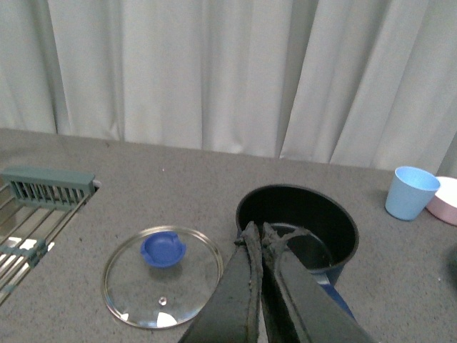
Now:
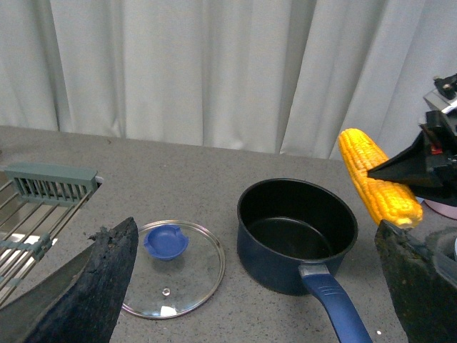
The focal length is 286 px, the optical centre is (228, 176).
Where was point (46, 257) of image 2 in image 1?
[40, 264]
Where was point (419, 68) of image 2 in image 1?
[421, 72]
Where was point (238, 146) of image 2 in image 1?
[238, 150]
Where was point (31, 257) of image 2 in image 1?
[26, 263]
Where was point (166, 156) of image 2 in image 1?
[164, 159]
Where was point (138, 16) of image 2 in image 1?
[137, 18]
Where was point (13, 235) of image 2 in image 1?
[9, 239]
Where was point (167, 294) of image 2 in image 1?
[164, 303]
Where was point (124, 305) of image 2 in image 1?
[120, 314]
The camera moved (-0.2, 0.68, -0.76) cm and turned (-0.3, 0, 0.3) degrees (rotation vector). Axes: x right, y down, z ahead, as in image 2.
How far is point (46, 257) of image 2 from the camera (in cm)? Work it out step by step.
Match in image 1: (40, 264)
Lens distortion: small
With the camera's turn undone = (40, 264) rotated by (0.3, 0, -0.3) degrees = (41, 263)
Parallax in y = 263 - 257 = 6 px, too small to triangulate
Depth: about 42.7 cm
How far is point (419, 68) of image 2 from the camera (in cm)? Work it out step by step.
Match in image 1: (421, 72)
Lens distortion: small
With the camera's turn undone = (421, 72) rotated by (0.3, 0, -0.3) degrees = (421, 69)
Parallax in x = 421 - 419 = 2 px, too small to triangulate
Depth: about 58.7 cm
